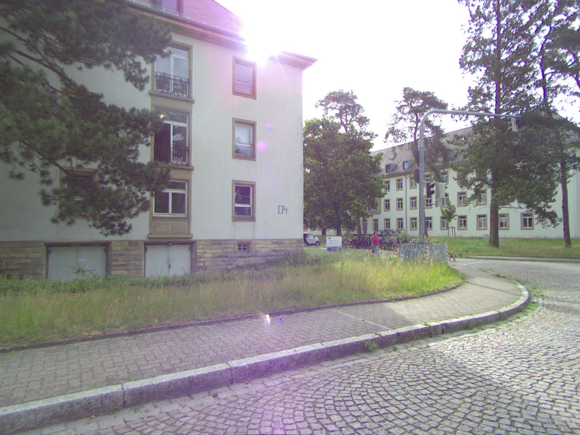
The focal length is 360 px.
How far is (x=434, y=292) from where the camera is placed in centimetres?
860

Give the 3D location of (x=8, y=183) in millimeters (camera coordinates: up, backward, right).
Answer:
(1379, -14466, -11889)

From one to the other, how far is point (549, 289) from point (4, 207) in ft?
64.9

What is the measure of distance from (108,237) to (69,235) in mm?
1634

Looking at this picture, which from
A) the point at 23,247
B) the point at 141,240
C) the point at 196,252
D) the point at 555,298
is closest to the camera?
the point at 555,298

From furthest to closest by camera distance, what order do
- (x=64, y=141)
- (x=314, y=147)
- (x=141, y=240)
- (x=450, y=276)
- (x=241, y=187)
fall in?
(x=314, y=147)
(x=241, y=187)
(x=141, y=240)
(x=450, y=276)
(x=64, y=141)

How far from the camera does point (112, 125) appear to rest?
10.9 meters

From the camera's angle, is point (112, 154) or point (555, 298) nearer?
point (555, 298)

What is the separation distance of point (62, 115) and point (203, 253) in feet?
39.8

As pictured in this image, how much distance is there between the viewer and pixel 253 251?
20761 millimetres

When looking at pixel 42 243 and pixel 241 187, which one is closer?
pixel 42 243

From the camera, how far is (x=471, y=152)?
26876 mm

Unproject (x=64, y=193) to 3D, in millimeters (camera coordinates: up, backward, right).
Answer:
(612, -9272, -6060)

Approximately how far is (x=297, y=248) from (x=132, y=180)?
12.7 meters

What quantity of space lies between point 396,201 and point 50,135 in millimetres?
65499

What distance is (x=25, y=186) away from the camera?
14.8 metres

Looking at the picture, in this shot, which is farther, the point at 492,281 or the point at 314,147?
the point at 314,147

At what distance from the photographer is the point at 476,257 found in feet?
65.8

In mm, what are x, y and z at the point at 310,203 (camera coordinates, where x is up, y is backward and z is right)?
(1327, -34637, 1959)

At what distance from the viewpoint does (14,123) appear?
6.96 meters

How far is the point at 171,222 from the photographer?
59.6 ft

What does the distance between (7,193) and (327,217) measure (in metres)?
27.1

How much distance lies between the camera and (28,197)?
48.7 feet
